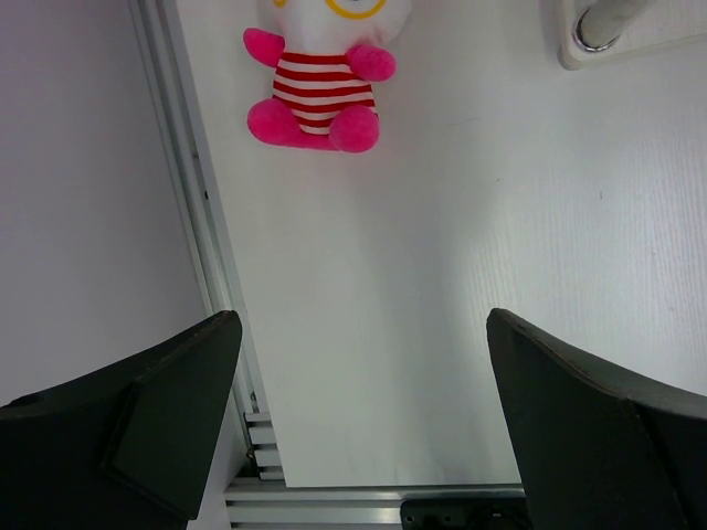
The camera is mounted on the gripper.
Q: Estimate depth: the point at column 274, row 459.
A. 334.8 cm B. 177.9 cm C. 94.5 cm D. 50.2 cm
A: D. 50.2 cm
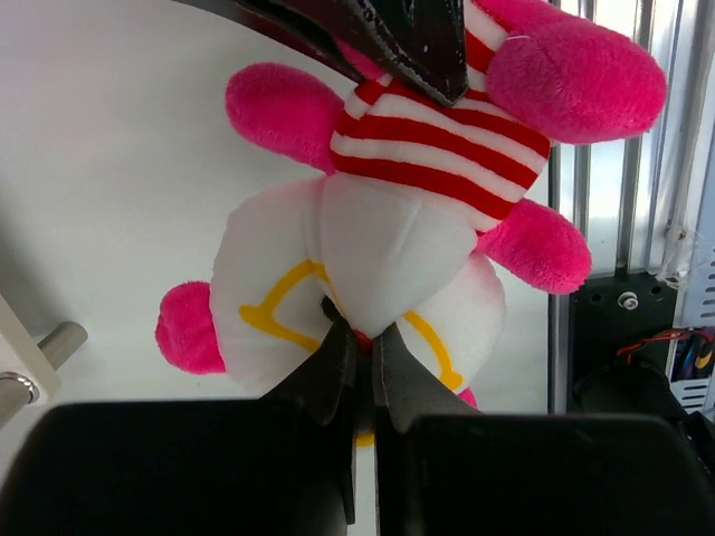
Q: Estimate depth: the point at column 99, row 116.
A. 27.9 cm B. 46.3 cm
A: A. 27.9 cm
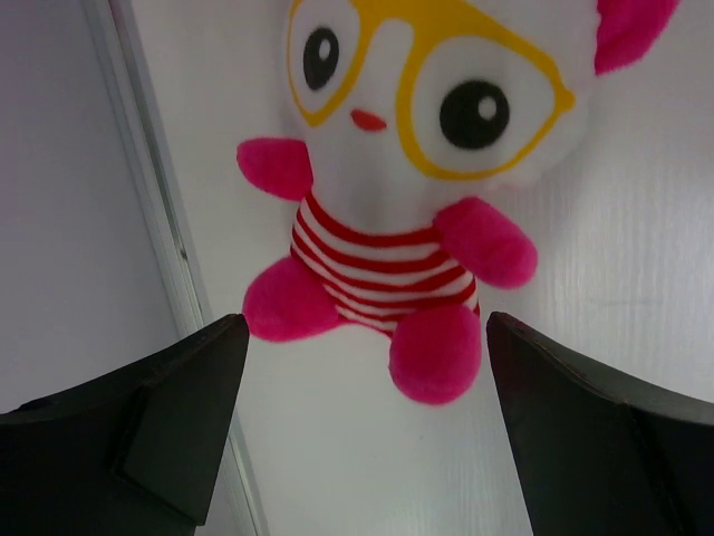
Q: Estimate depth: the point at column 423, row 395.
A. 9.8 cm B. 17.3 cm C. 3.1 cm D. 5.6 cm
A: B. 17.3 cm
